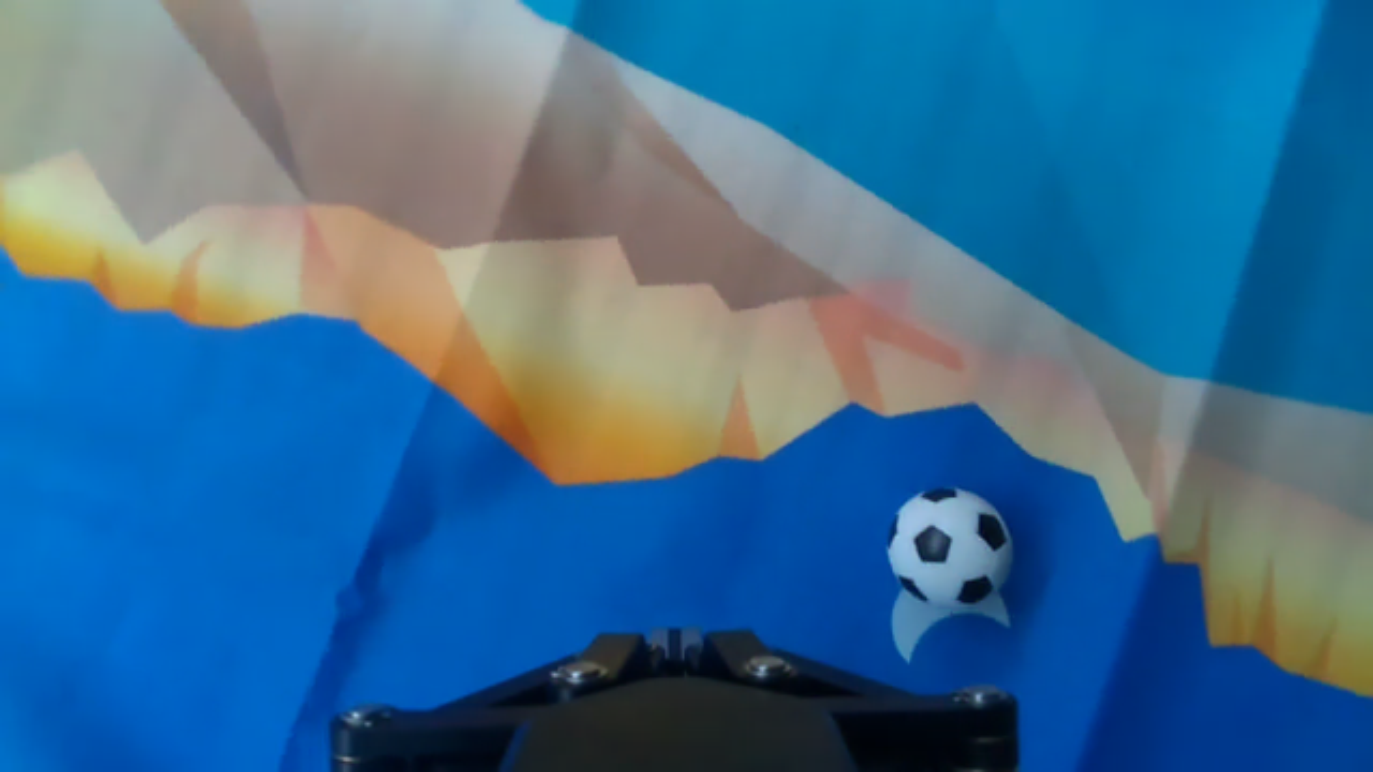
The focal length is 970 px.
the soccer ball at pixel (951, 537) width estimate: 0.03 meters.
